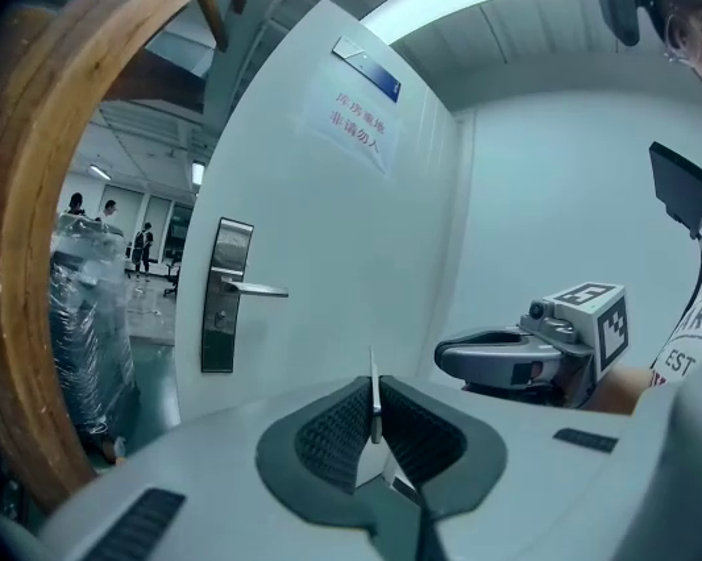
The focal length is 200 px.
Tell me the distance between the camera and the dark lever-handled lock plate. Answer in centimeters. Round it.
About 39 centimetres.
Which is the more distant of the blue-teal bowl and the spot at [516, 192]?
Not in view.
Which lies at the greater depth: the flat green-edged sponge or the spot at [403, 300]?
Not in the image.
